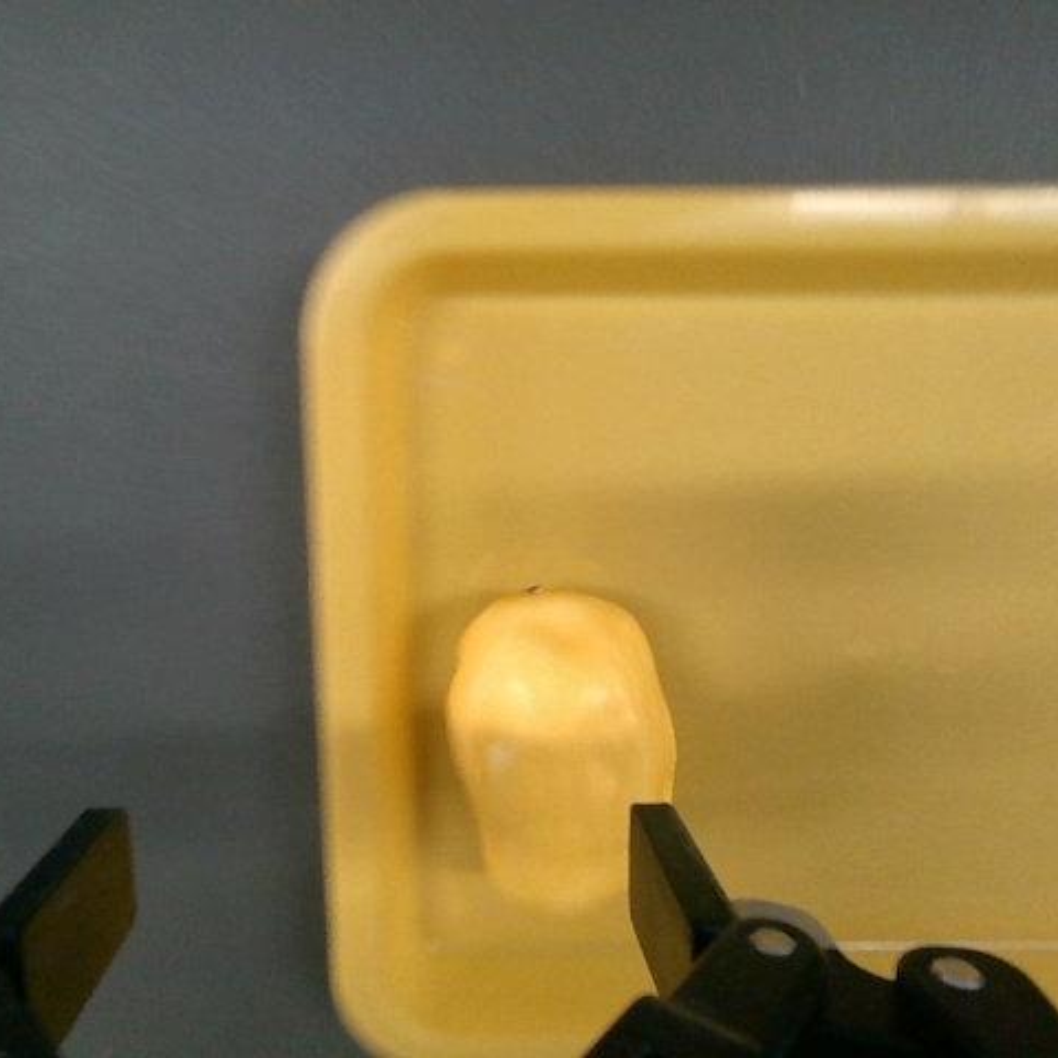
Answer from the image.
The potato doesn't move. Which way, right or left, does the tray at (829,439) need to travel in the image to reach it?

Left

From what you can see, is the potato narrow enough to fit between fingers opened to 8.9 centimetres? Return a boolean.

True

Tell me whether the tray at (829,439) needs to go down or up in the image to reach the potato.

Down

